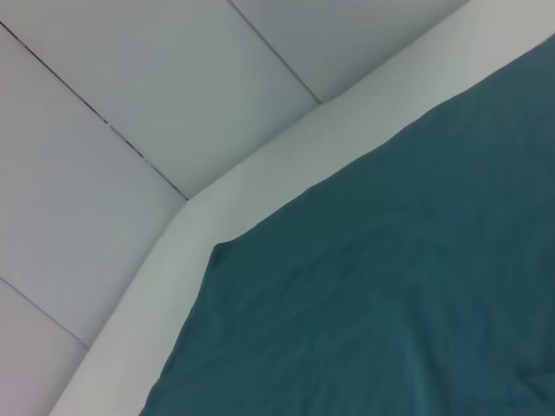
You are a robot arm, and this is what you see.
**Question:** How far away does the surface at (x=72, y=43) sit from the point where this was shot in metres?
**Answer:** Around 1.148 m

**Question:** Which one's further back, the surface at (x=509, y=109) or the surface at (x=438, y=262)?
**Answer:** The surface at (x=509, y=109)

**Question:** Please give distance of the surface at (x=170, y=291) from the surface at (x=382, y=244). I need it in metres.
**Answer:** Around 0.459 m

